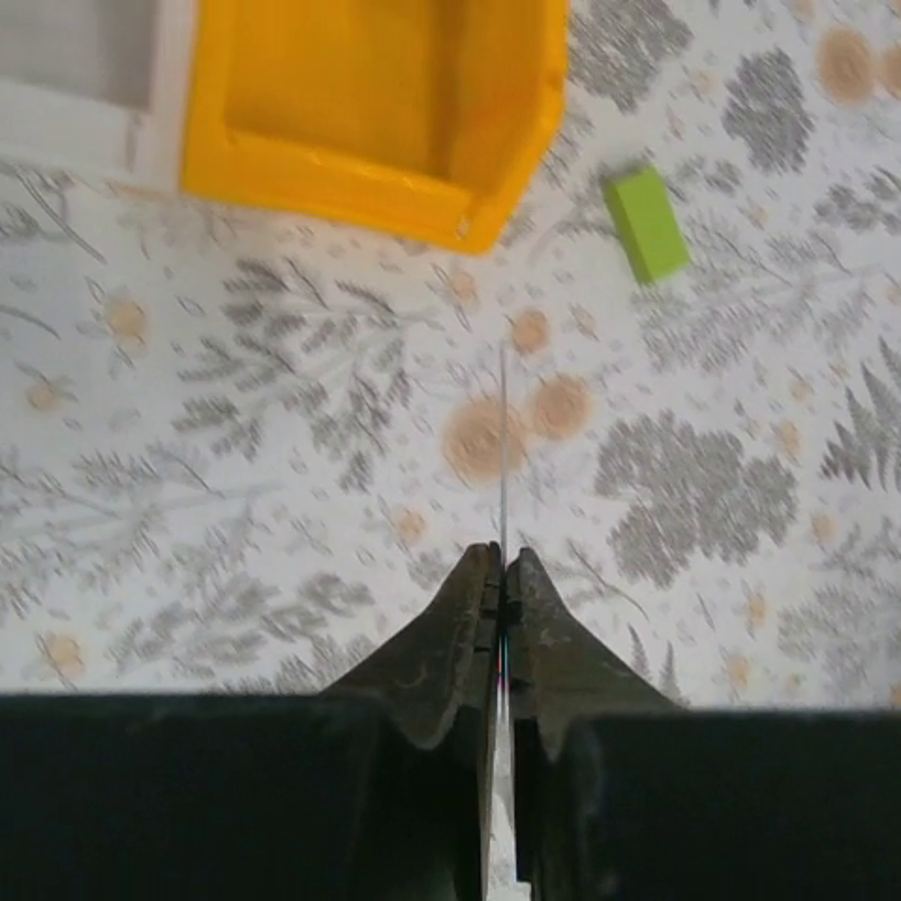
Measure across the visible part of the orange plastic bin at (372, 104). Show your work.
Actual size ≈ 12.4 cm
Edge pixels: (188, 126), (556, 126)
Size in the image = 556 - 188 = 368 px
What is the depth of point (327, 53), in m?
0.324
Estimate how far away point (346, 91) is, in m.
0.329
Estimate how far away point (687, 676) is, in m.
0.431
